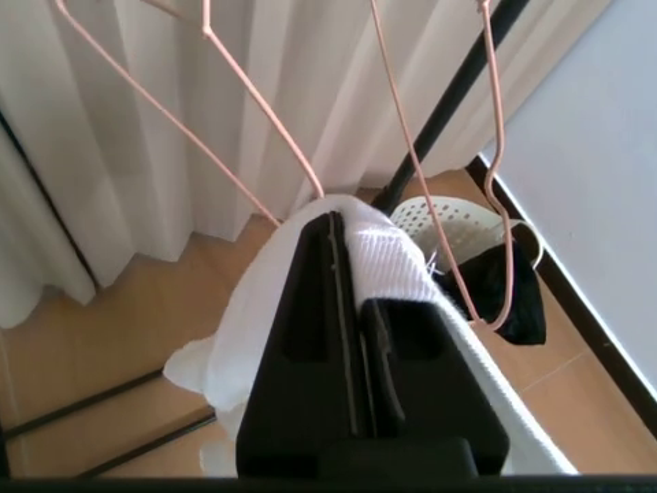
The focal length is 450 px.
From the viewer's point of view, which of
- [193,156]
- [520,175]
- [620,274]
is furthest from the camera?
[520,175]

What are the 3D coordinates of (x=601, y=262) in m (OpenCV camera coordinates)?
(0.864, 0.050, 1.450)

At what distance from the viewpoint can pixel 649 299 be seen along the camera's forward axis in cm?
135.4

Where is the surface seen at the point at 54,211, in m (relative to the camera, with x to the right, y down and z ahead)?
(-0.538, -0.069, 0.855)

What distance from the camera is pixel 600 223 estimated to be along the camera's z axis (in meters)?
1.41

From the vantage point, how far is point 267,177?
1249 millimetres

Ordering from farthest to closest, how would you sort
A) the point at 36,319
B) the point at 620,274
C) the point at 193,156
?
the point at 620,274 → the point at 36,319 → the point at 193,156

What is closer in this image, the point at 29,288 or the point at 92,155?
the point at 92,155

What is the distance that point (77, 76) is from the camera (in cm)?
70.3

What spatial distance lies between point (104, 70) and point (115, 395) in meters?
0.81

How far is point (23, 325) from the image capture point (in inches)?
45.09

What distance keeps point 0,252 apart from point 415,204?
3.344ft

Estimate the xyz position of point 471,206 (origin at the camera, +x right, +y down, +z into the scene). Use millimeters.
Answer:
(405, -116, 1294)

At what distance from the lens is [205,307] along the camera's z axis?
4.227ft

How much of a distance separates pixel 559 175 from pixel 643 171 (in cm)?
25.3

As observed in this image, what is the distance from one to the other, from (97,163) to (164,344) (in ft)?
1.80

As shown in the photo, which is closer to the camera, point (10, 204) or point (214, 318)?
point (10, 204)

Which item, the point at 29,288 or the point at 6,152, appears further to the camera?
the point at 29,288

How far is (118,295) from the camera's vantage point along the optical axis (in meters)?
1.24

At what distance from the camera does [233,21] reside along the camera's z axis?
27.94 inches

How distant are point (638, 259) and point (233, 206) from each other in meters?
1.18

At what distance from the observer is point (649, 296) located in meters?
1.35

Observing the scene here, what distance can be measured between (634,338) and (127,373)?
151.3cm
